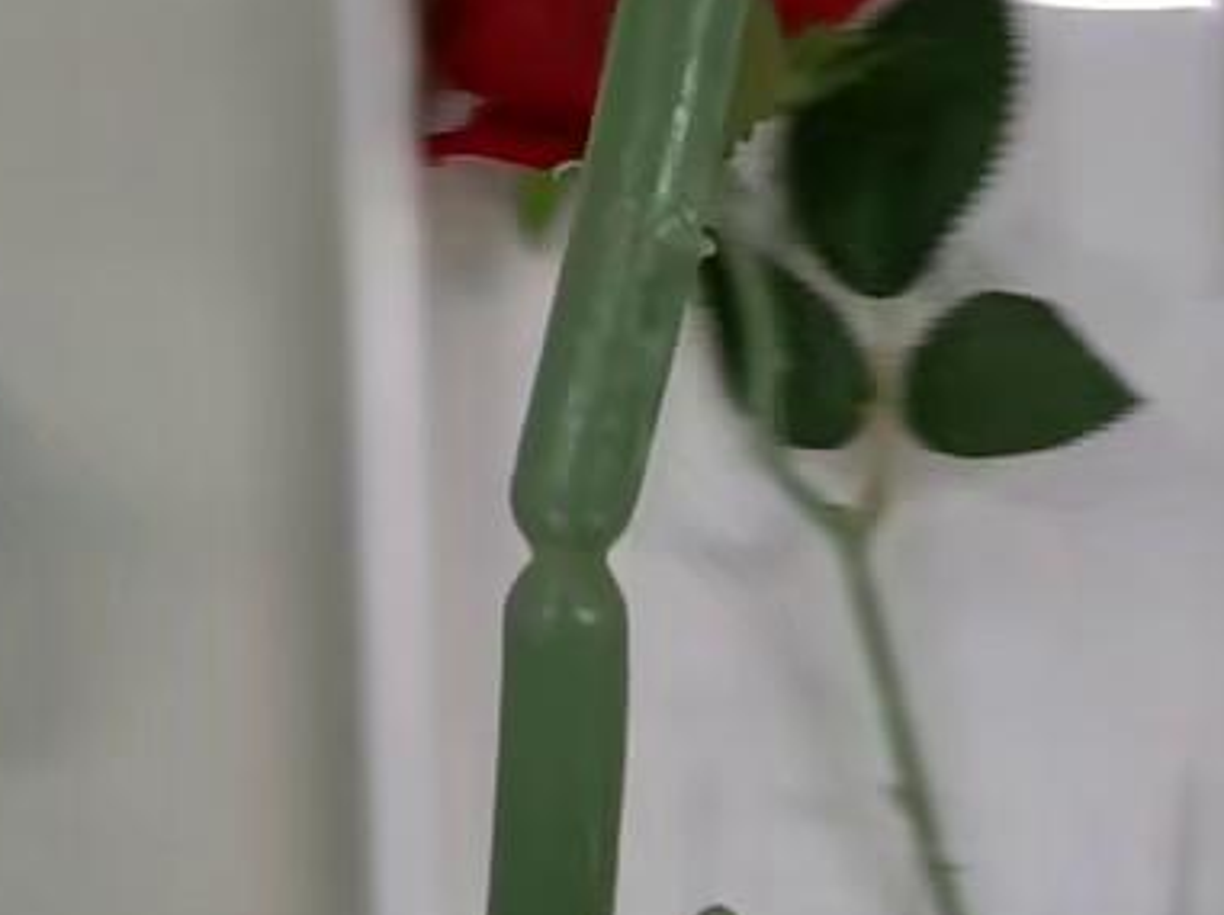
> Set the gripper width for the broad green leaf at pixel (x=984, y=377): how wide is it in mm? Answer in JSON.
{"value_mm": 33}
> Quick one: depth of the broad green leaf at pixel (x=984, y=377) in mm? Answer in JSON.
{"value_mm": 243}
